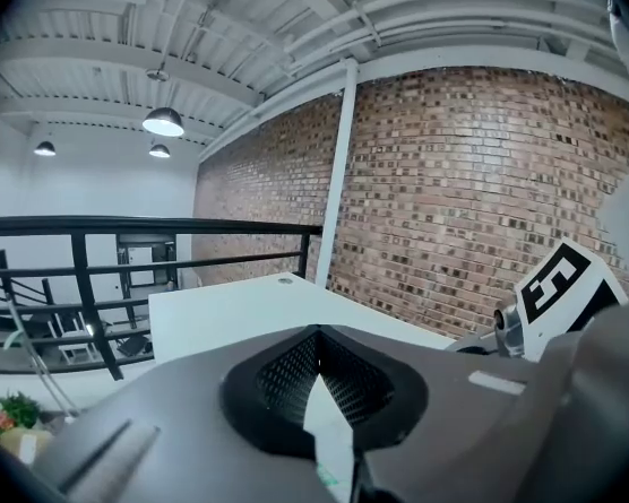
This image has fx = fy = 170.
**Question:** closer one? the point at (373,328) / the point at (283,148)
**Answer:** The point at (373,328).

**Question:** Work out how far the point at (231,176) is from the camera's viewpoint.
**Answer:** ~2.90 m.

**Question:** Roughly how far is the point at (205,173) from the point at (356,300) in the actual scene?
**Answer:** ~5.29 m.

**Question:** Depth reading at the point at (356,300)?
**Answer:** ~1.34 m.

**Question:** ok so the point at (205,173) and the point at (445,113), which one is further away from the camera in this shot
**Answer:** The point at (205,173).

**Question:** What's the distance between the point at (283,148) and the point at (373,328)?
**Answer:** ~2.13 m.

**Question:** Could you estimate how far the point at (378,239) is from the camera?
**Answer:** ~1.20 m.

